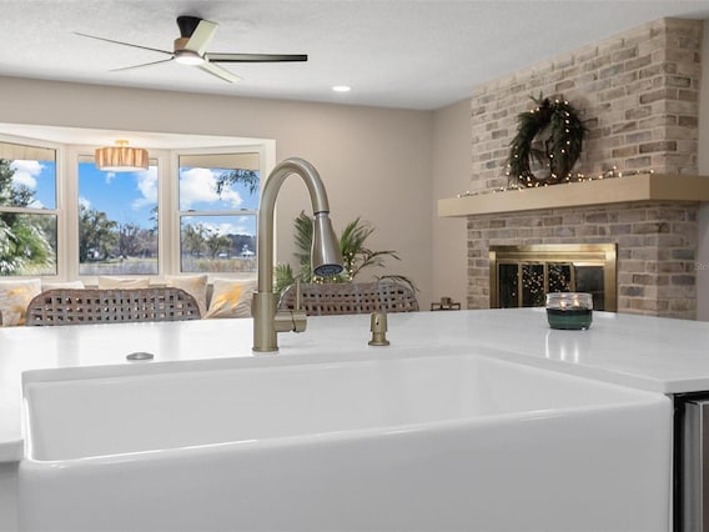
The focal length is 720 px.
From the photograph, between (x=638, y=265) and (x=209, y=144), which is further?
(x=209, y=144)

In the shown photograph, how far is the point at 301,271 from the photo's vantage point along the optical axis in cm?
670

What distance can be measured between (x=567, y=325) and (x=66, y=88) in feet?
17.5

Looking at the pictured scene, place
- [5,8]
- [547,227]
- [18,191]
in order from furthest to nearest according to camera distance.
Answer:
1. [18,191]
2. [547,227]
3. [5,8]

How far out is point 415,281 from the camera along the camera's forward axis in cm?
712

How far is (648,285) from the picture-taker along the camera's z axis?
4.35 meters

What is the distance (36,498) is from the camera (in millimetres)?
663

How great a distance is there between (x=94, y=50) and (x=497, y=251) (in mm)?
3343

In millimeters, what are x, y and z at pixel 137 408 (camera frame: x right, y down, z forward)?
(-336, 222, 1115)

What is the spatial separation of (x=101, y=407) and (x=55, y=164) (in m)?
6.17

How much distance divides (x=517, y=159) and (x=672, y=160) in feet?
3.62

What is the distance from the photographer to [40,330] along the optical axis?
161 cm

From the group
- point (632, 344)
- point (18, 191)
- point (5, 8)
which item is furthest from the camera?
point (18, 191)

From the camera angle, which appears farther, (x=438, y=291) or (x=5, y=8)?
(x=438, y=291)

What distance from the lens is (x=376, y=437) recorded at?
784 mm

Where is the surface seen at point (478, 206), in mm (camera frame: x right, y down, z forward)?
(967, -462, 5654)

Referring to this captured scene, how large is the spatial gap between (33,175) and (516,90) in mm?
4281

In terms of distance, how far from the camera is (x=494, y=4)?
406cm

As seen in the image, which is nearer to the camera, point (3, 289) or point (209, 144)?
point (3, 289)

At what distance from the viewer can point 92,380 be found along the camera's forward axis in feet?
3.63

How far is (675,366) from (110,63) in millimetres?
4978

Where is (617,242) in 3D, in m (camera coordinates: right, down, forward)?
(1.65, -0.14, 4.58)

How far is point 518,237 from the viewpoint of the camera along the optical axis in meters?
5.54
